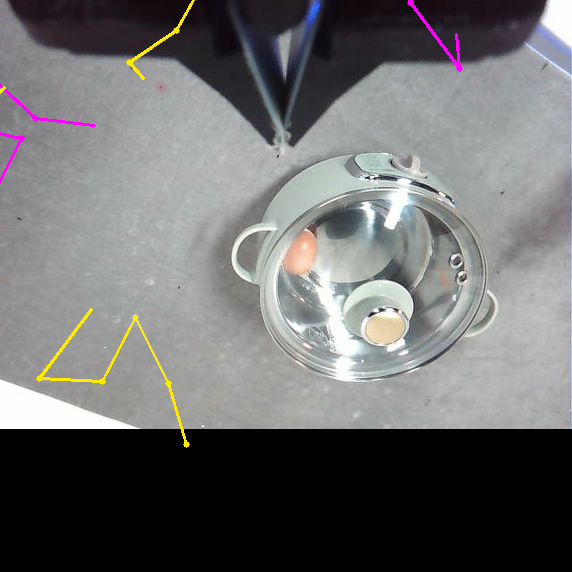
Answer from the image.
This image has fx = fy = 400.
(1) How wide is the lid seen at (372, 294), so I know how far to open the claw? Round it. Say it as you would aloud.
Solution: Twenty-three centimetres
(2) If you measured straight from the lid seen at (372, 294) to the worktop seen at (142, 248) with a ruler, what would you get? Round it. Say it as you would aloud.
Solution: Thirty-two centimetres
